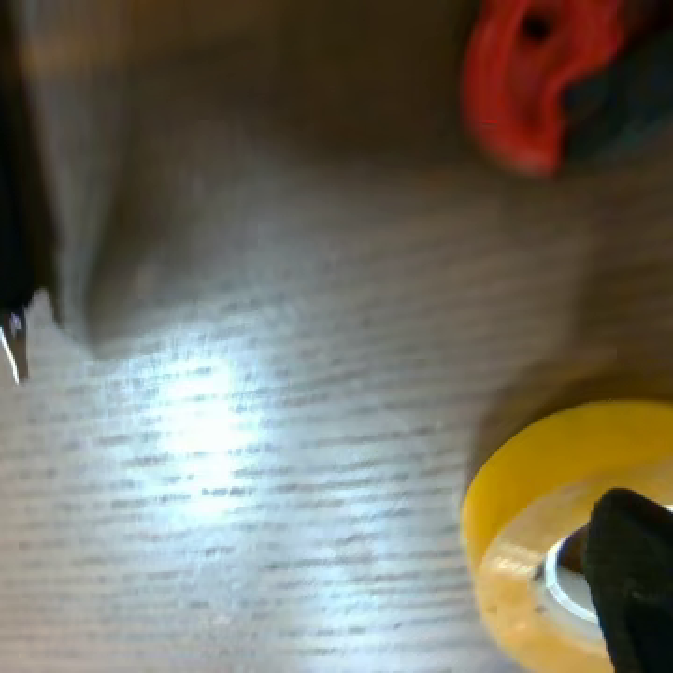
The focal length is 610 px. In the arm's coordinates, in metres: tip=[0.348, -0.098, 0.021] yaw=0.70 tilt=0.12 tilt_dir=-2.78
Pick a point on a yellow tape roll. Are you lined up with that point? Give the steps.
Yellow tape roll: pixel (645, 447)
Where the gripper would land: (271, 439)
Offset right in the image ≈ 0.064 m
Offset up in the image ≈ 0.013 m
Image right, in the arm's axes = (cos(yaw), sin(yaw)) = (cos(0.70), sin(0.70)) = (0.765, 0.644)
Image up, in the arm's axes = (-sin(yaw), cos(yaw)) = (-0.644, 0.765)
Move = offset right × image right + offset up × image up = 0.064 × (0.765, 0.644) + 0.013 × (-0.644, 0.765) = (0.041, 0.051) m
New position = tip + move = (0.348, -0.098) + (0.041, 0.051) = (0.389, -0.047) m
Length of the move = √(0.041² + 0.051²) = 0.065 m
Lined up (within 0.02 m)? 0.065 ≥ 0.02, so no
